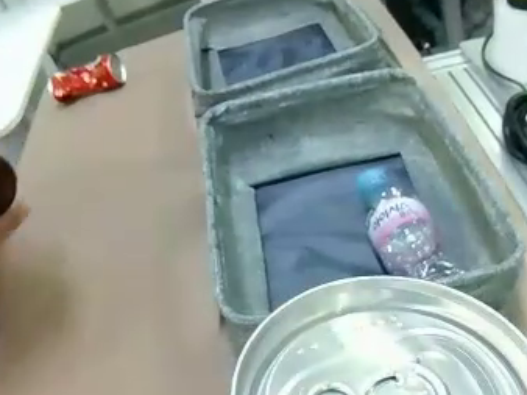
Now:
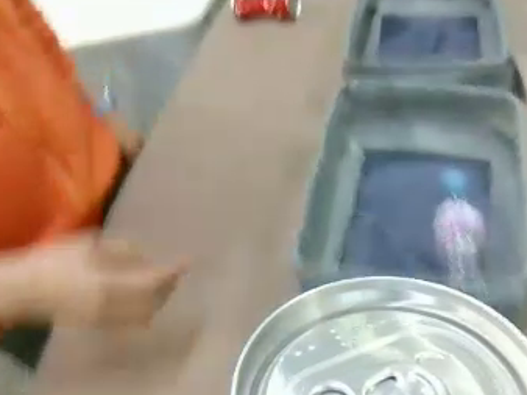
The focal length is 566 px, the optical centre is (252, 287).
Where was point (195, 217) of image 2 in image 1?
[76, 324]
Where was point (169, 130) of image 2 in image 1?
[17, 237]
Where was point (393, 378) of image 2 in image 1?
moved
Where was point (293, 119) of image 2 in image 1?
[156, 181]
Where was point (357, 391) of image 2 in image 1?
moved
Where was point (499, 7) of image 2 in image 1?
out of view
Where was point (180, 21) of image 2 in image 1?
out of view
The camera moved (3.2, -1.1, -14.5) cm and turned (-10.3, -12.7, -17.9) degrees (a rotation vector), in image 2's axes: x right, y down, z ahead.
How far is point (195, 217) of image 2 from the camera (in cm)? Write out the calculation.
Same point in image 1: (76, 324)
Lens distortion: too large to triangulate
Estimated depth: about 72.4 cm
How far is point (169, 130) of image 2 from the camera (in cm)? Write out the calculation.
Same point in image 1: (17, 237)
Lens distortion: too large to triangulate
Estimated depth: about 84.2 cm
